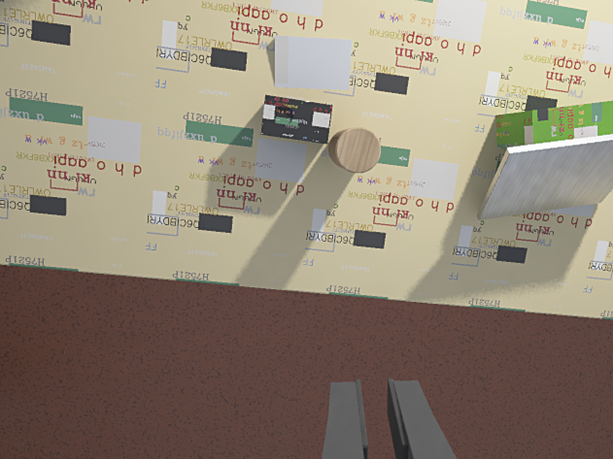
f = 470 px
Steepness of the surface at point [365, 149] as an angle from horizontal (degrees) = 0
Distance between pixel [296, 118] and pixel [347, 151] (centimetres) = 6.9
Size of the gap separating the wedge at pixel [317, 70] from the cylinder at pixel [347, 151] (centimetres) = 4.2
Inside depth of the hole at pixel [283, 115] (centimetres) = 0.4
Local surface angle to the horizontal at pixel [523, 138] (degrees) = 90
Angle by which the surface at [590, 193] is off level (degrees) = 48
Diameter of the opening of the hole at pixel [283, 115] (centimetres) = 1.9
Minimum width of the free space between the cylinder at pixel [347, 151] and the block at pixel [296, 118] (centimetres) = 0.5
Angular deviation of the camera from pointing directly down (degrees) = 11
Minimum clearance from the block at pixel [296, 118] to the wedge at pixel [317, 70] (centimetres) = 1.3
